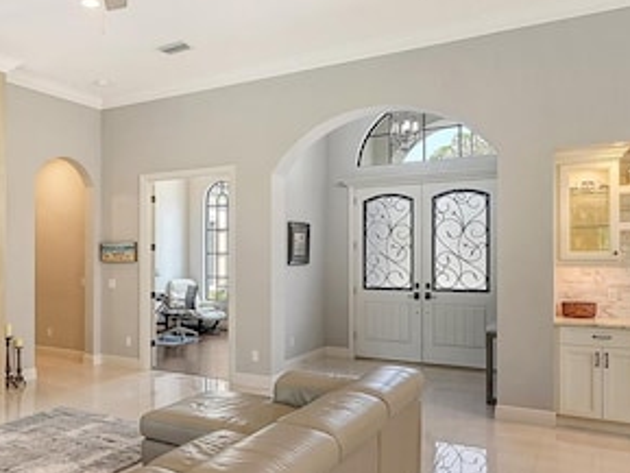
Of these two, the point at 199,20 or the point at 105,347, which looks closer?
the point at 199,20

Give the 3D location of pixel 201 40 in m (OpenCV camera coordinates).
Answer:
(-1.10, -1.85, 5.46)

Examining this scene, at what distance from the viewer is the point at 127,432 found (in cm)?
442

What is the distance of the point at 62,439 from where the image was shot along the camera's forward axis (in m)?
4.15

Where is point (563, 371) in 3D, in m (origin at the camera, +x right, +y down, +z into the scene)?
(1.97, 1.12, 5.26)

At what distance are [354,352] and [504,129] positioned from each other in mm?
3982

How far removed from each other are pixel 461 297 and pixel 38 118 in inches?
221

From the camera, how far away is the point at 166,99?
687cm

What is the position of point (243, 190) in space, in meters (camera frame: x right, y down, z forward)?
(-0.84, -0.51, 6.46)

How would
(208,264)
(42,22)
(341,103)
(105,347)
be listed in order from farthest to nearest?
1. (208,264)
2. (105,347)
3. (341,103)
4. (42,22)

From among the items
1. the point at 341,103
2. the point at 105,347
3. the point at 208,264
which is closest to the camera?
the point at 341,103

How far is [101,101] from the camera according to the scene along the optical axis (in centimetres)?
717

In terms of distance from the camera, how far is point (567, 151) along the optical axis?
17.7ft

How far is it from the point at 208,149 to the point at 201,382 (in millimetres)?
2655

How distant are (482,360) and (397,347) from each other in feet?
3.48

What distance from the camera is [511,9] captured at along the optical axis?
5.27m

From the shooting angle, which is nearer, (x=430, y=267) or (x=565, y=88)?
(x=565, y=88)

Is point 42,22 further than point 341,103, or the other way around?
point 341,103

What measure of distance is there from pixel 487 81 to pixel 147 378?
4587 mm

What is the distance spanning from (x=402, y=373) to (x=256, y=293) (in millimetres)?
3007

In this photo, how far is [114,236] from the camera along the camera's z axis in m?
7.17

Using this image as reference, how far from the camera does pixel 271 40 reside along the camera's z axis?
5601 mm

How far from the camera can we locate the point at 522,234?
5426 millimetres
